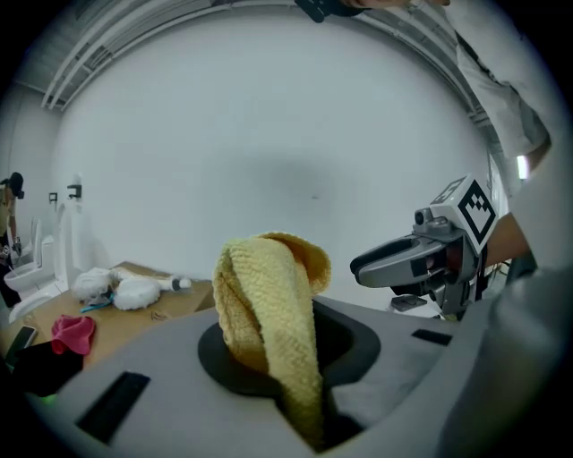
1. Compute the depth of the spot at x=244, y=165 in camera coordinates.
~474 millimetres.
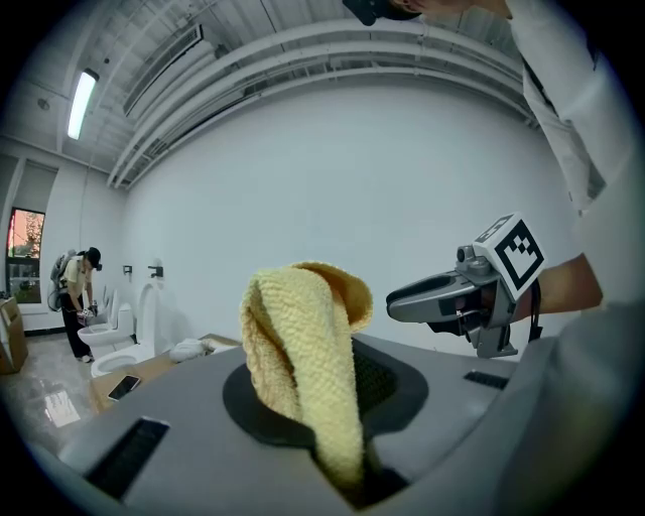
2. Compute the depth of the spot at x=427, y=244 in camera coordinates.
~687 millimetres.
